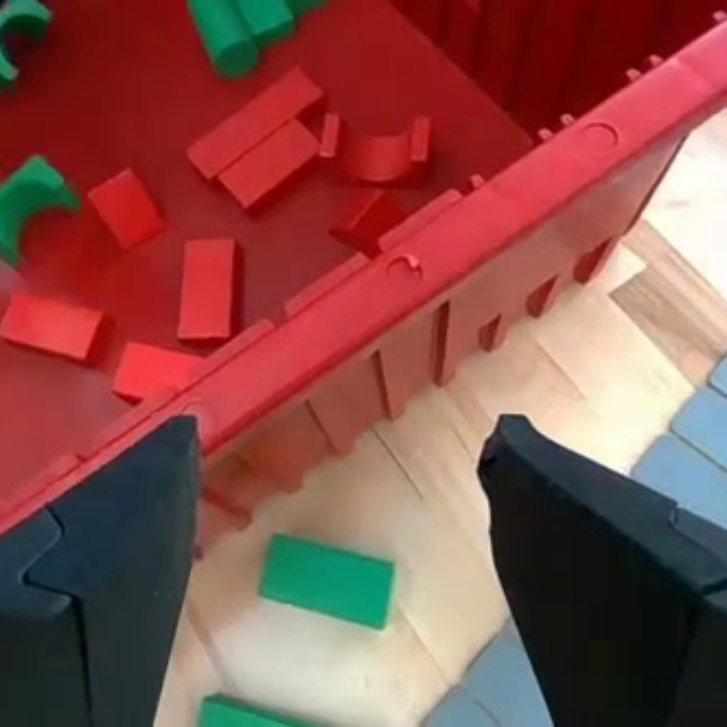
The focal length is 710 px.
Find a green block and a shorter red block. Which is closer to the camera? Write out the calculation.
Green block: at (327, 581), depth ≈ 34.6 cm
Shorter red block: at (44, 322), depth ≈ 41.4 cm
Compare the depths: 34.6 < 41.4
Answer: green block
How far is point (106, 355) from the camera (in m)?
0.41
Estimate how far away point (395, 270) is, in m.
0.19
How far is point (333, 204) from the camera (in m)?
0.43
